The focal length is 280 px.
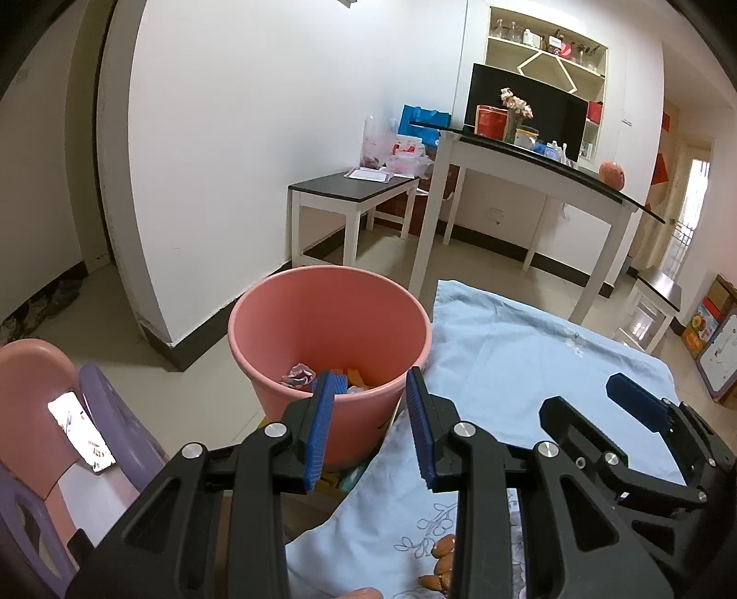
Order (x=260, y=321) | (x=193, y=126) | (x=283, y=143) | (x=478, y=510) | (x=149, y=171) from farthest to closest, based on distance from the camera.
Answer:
(x=283, y=143), (x=193, y=126), (x=149, y=171), (x=260, y=321), (x=478, y=510)

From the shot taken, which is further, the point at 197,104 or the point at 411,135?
the point at 411,135

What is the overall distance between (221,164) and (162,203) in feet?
0.723

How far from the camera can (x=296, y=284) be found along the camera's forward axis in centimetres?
38.1

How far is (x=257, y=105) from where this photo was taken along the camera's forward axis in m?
0.684

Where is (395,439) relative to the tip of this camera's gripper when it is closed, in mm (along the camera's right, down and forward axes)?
(23, 86, 100)

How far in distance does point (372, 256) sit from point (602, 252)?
1179 millimetres

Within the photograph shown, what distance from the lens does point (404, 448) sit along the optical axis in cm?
21.9

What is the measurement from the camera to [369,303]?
394 millimetres

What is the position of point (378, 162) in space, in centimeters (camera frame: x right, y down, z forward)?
(5.4, -85.3, 157.8)

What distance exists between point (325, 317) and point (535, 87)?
167.7cm

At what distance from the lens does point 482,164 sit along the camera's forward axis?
27.35 inches

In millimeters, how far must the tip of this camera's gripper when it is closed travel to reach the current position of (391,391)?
119

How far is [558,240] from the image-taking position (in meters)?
1.658

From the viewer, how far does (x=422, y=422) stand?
0.084 metres

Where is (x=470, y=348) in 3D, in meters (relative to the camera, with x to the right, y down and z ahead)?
(0.123, 0.056, 0.330)

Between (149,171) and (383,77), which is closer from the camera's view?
(149,171)

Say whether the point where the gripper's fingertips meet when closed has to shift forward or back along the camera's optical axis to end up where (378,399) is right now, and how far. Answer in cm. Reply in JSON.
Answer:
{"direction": "forward", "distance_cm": 10.6}

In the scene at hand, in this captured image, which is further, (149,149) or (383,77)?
(383,77)

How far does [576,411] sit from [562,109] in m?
1.763

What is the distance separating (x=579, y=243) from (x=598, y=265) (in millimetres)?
1240

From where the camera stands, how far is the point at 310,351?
0.445 metres

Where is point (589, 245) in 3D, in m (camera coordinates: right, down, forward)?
(1.595, -0.415, 1.570)

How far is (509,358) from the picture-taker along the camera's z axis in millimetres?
331

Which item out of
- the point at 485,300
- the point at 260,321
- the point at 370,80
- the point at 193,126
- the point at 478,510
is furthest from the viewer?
the point at 370,80

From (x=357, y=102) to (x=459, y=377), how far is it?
1464 millimetres

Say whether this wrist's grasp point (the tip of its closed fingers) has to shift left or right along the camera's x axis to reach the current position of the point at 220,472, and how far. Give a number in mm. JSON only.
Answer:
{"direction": "left", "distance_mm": 41}
